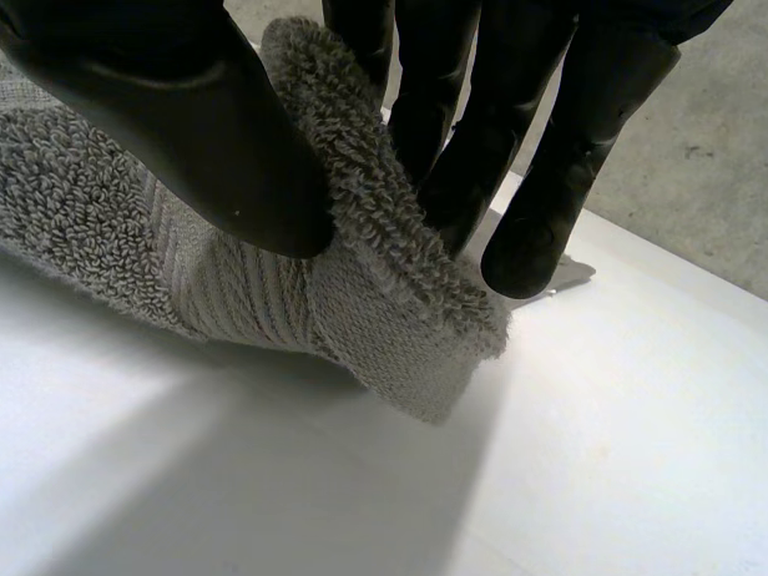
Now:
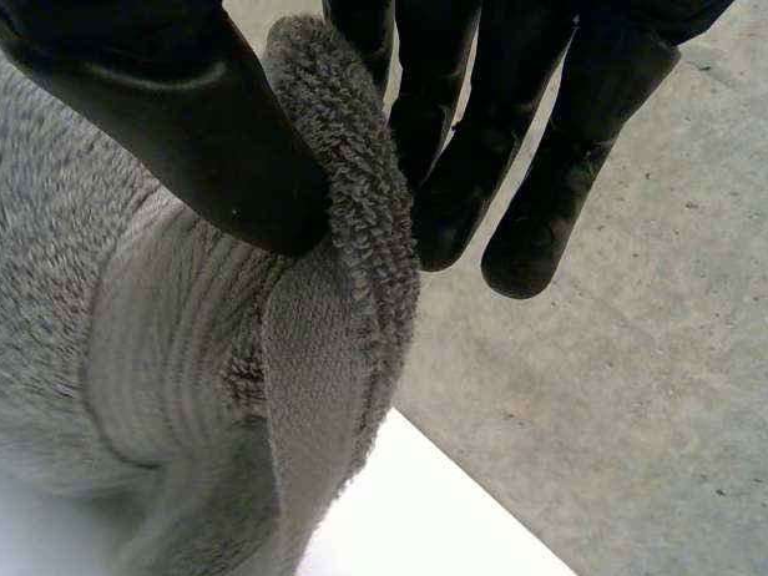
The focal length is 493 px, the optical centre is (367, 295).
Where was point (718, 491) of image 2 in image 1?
out of view
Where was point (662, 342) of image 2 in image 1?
out of view
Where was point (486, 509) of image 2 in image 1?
[681, 265]
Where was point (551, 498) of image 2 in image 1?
[761, 236]
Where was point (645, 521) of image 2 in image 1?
out of view
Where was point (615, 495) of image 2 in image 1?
out of view
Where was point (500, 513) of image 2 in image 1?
[695, 270]
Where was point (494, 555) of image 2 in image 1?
[717, 300]
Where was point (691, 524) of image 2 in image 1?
out of view
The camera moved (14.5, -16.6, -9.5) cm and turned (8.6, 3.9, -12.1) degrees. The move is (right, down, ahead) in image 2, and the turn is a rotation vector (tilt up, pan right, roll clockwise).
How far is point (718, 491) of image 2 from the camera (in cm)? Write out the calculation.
In image 1: out of view, so can't triangulate
Depth by eye ≈ 57.3 cm
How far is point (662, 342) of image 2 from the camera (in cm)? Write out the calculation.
In image 1: out of view, so can't triangulate
Depth by eye ≈ 57.7 cm
